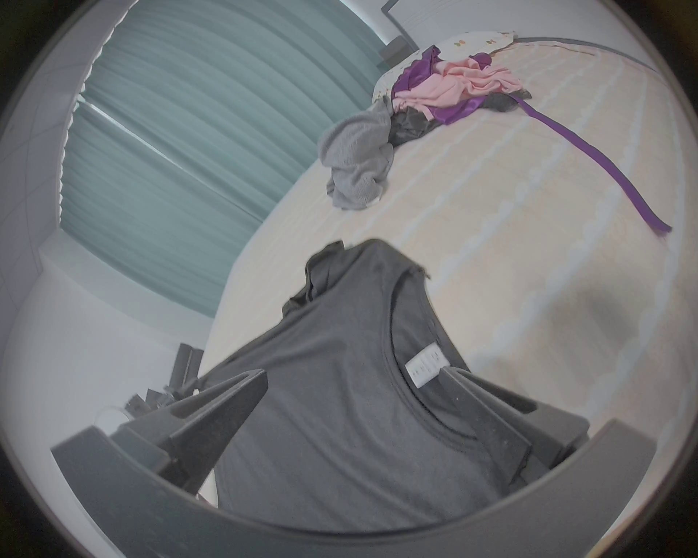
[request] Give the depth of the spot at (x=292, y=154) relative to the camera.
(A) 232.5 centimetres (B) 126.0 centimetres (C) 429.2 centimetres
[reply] B
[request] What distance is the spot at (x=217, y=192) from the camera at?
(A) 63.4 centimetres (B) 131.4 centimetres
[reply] B
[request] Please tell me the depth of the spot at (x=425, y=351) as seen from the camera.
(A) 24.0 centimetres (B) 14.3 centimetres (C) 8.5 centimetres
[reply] B
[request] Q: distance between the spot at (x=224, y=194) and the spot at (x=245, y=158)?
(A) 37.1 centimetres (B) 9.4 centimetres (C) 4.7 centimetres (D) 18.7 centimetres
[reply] A
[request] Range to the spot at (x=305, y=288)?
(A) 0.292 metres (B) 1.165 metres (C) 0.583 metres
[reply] A
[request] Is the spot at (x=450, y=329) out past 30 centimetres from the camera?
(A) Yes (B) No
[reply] B
